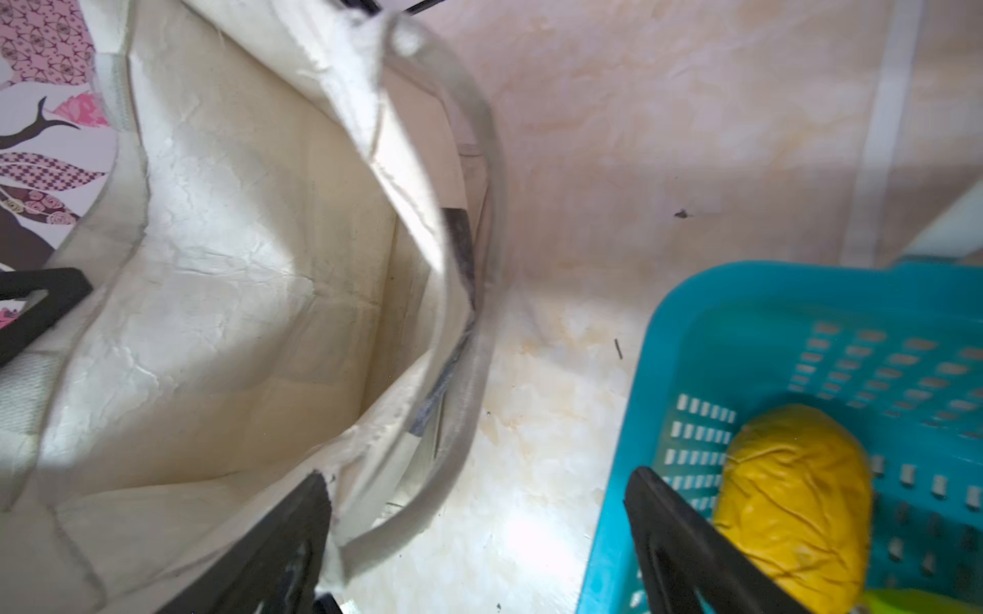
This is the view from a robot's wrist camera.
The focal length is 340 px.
**Between saying the teal basket located at column 851, row 342 is on the photo's right and saying it is on the photo's left, which is the mistake, the first or the second?**
the second

**If the yellow fruit located at column 793, row 504 is the target, which direction of camera turn would worsen the aim, left or right?**
left

